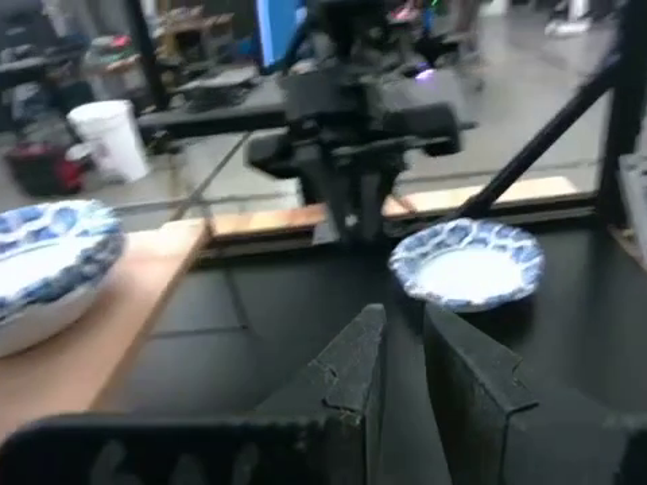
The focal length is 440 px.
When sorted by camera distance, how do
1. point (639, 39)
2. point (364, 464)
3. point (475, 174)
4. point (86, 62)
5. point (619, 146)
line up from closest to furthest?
point (364, 464) < point (639, 39) < point (619, 146) < point (475, 174) < point (86, 62)

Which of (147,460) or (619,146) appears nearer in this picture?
(147,460)

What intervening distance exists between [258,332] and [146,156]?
11.855ft

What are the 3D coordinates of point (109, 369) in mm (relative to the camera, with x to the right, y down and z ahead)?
(-149, 90, 319)

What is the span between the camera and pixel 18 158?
3.516 meters

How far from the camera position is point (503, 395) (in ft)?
0.197

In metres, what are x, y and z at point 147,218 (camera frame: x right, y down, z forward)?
(-1.170, -0.158, 3.042)

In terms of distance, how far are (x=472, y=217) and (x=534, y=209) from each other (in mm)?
111

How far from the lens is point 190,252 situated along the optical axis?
1.466ft

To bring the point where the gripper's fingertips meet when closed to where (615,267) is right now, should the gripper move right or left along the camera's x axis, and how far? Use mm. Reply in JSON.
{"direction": "right", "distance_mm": 351}

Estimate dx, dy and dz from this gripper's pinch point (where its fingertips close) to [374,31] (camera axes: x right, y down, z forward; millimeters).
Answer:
(20, -189, 240)

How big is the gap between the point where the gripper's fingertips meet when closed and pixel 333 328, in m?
0.428

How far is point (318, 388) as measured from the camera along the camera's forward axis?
0.213 feet

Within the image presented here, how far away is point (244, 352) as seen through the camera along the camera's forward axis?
20.56 inches

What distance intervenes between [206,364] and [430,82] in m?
1.084

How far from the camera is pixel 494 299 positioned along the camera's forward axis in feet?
1.512

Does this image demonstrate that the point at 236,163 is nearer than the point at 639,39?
No

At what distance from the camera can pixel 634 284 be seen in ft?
1.602

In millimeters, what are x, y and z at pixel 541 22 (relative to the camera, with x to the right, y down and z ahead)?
(2656, -2696, 5084)

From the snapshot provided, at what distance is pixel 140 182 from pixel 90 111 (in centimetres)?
63.9

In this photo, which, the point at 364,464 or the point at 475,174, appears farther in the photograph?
the point at 475,174

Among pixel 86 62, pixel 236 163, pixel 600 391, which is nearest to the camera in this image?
pixel 600 391

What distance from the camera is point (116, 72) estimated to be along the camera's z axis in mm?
4443

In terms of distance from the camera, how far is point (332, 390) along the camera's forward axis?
0.211 ft

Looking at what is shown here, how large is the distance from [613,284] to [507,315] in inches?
5.65

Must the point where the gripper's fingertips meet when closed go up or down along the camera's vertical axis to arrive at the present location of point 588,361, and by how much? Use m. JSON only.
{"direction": "down", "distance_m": 0.100}

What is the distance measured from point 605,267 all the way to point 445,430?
0.554 meters
